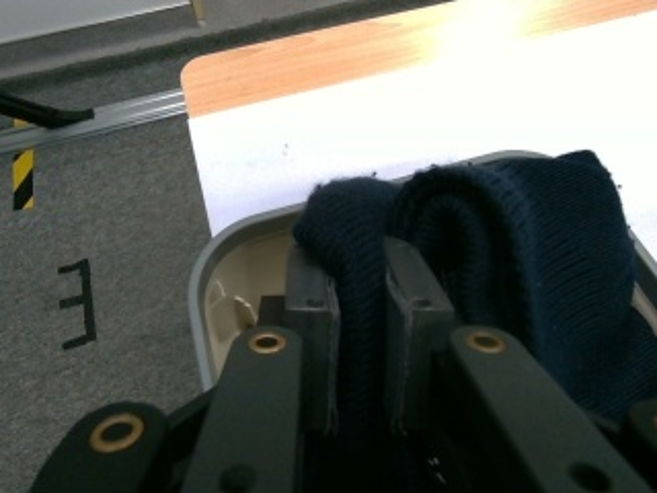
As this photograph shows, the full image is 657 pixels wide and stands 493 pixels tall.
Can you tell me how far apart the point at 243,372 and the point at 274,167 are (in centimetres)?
27.4

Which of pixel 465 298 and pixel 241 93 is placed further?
pixel 241 93

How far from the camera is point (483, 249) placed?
0.11 m

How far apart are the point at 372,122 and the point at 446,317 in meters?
0.29

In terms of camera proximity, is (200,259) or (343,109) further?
(343,109)

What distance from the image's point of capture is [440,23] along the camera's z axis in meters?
0.43

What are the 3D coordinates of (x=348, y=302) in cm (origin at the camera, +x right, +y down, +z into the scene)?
(0.4, 1.1, 8.8)

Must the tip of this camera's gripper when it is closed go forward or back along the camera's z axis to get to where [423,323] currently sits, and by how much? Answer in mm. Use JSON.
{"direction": "back", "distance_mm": 35}

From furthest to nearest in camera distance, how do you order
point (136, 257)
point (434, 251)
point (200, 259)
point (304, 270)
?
point (136, 257)
point (200, 259)
point (434, 251)
point (304, 270)

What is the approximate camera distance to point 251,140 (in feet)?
1.10

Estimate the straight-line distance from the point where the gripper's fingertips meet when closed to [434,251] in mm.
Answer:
26

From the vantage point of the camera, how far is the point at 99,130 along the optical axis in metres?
1.13

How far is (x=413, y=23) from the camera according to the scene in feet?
1.43

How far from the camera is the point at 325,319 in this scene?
0.263 feet

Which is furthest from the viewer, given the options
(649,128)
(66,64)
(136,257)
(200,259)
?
(66,64)

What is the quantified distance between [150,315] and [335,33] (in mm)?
698

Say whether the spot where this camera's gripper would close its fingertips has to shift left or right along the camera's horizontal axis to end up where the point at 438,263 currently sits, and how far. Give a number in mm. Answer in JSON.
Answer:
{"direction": "right", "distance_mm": 26}

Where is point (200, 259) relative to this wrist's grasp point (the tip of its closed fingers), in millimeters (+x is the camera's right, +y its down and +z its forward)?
(-59, -1, 78)

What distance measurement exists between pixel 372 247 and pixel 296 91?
0.33 m

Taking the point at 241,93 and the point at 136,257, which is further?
the point at 136,257

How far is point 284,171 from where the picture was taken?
12.78 inches

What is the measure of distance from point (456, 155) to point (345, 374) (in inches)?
11.04

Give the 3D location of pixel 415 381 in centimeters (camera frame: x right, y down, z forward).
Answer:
(1.5, 2.4, 8.0)

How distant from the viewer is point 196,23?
1308 millimetres

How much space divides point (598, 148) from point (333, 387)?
0.34 m

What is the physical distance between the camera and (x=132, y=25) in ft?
4.07

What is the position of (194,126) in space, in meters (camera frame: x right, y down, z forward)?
(-0.105, -0.094, 0.341)
